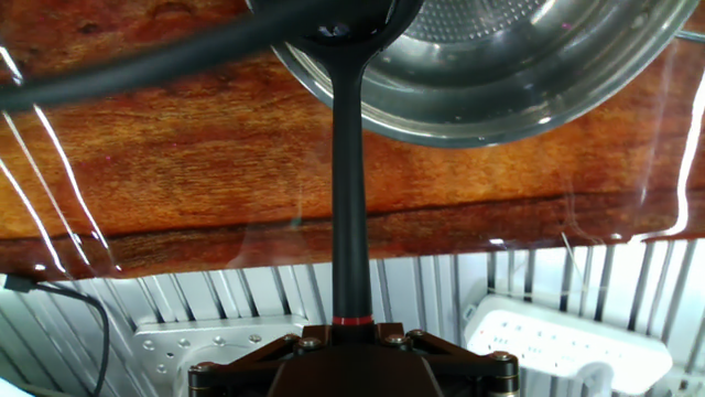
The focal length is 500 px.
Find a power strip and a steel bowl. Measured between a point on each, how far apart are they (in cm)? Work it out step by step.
Power strip: pixel (559, 342), depth ~ 57.0 cm
Steel bowl: pixel (500, 66), depth ~ 39.1 cm
Gap across the image ~ 28.9 cm
Depth gap = 57.0 - 39.1 = 17.9 cm
Distance = sqrt(gap across the image**2 + depth gap**2) = sqrt(28.9**2 + 17.9**2) = 34.0 cm
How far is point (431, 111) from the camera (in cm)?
37.6
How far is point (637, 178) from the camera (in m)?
0.476
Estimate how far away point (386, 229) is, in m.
0.524
